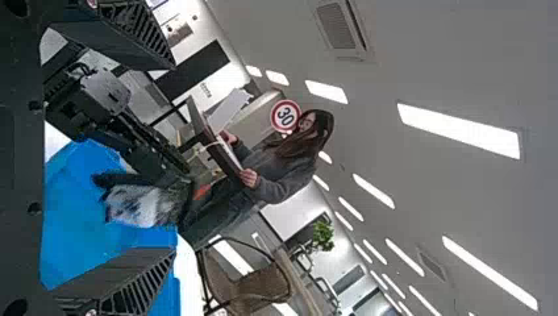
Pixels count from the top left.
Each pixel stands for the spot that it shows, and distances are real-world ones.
- How much distance lies between the spot at x=137, y=233 and the spot at x=291, y=181, point to point?
- 1.09m
- Can you tell how far the spot at x=137, y=233 is from the camera?
- 0.54m
- Answer this for the image: the spot at x=481, y=228 closer to the camera than the spot at x=291, y=181? Write 1 for yes and 0 for no.
- 0
- I'd like the distance from the camera to the spot at x=503, y=137.
- 2.17m
